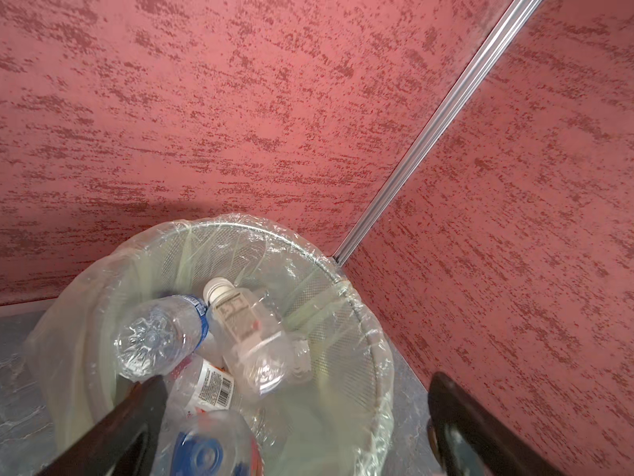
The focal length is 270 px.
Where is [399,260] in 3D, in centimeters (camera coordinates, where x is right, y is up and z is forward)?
(23.7, -6.0, 80.1)

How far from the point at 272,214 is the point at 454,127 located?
19.16 inches

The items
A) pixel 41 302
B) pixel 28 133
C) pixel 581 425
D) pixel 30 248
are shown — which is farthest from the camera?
pixel 581 425

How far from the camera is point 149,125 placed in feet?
1.059

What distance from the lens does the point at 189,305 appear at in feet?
0.916

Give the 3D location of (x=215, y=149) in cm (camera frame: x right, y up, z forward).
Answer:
(-15.7, 12.6, 39.9)

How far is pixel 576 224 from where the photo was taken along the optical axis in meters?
0.543

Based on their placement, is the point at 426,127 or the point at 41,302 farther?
the point at 426,127

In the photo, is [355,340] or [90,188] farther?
[90,188]

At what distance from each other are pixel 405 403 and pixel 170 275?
23.56 inches

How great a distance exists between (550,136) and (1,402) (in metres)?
0.967

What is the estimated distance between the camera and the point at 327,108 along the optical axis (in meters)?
0.467

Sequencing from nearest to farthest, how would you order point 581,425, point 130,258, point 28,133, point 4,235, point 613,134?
point 130,258
point 28,133
point 4,235
point 613,134
point 581,425

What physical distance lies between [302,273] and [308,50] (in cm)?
29.0

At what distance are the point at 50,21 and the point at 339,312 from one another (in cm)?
39.4

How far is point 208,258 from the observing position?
31.7cm

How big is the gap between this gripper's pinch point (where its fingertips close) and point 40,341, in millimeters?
177

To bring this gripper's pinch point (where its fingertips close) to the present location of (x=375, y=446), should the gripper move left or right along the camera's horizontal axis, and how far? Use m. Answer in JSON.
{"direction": "right", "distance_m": 0.054}

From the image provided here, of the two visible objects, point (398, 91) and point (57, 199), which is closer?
point (57, 199)

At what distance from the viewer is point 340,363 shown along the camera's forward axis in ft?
1.058

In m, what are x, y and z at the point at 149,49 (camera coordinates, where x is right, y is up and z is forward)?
(-0.181, 0.189, 0.272)

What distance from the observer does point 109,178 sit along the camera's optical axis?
340 millimetres

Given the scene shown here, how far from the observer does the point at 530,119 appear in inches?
22.81

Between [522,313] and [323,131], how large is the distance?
554mm

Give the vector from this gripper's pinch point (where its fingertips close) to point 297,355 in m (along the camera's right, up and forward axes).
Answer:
(-0.019, -0.093, 0.257)

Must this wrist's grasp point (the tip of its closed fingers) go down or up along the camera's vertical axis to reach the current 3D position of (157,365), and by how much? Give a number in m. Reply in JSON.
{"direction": "down", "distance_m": 0.058}

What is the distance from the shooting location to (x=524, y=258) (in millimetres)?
601
